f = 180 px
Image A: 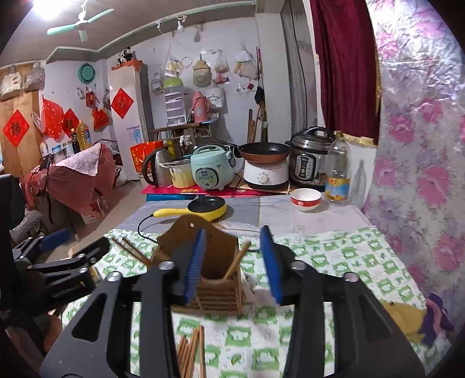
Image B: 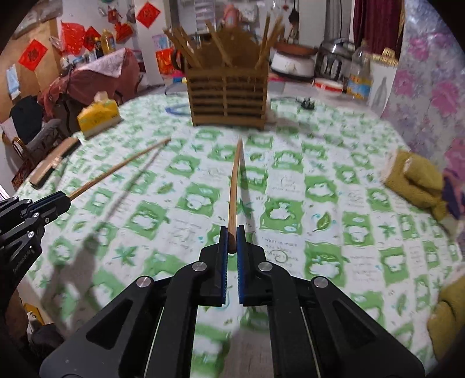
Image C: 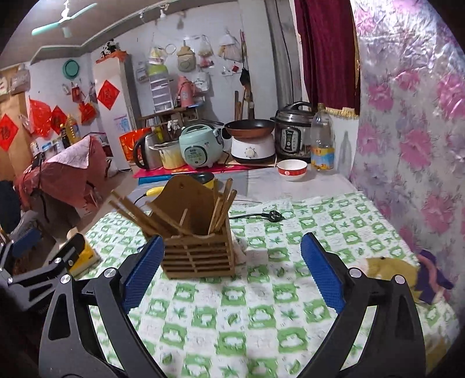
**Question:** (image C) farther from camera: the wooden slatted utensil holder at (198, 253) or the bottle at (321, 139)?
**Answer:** bottle

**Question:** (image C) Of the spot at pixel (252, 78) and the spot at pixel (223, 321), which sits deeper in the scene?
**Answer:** spot at pixel (252, 78)

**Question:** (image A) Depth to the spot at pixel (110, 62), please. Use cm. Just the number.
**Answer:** 189.0

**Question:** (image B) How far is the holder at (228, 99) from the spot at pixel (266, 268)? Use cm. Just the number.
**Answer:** 28.9

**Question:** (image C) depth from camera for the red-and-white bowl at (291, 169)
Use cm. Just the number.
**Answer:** 64.8

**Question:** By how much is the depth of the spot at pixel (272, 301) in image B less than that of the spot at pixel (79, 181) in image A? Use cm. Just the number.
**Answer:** 113.0

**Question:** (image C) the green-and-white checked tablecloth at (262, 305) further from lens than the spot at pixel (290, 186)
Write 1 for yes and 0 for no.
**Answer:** 0

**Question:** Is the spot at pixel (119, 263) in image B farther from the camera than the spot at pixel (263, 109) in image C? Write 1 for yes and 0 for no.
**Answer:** 0

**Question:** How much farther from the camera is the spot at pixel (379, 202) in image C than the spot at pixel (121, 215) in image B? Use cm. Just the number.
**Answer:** 28.9

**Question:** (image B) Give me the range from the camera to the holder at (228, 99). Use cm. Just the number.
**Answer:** 29.0

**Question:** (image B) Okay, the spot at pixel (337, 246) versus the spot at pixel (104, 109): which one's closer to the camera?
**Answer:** spot at pixel (337, 246)

